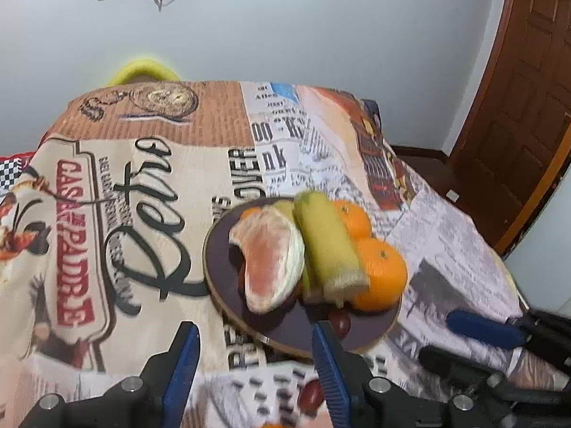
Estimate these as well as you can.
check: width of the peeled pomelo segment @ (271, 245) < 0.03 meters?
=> No.
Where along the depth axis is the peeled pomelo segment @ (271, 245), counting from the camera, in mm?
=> 207 millimeters.
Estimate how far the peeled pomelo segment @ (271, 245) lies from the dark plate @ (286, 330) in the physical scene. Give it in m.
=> 0.072 meters.
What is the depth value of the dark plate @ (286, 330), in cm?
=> 22.8 centimeters.
